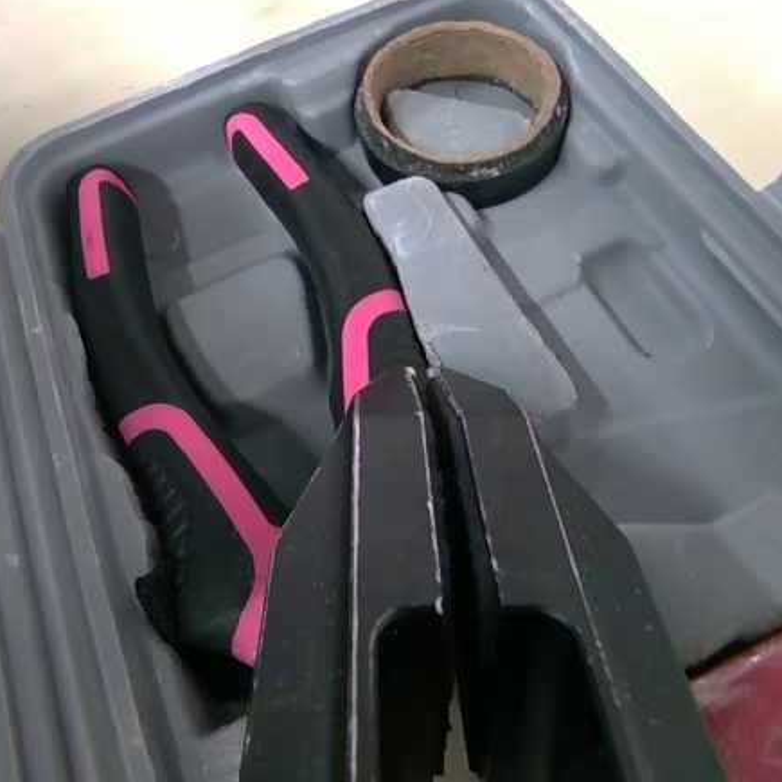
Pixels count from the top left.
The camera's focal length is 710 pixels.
how wide is the tape roll, more than 6 centimeters?
A) Yes
B) No
B
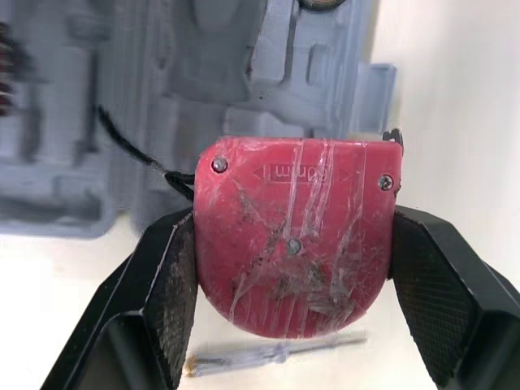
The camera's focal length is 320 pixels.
how wide is the red disc, more than 3 centimeters?
A) Yes
B) No
A
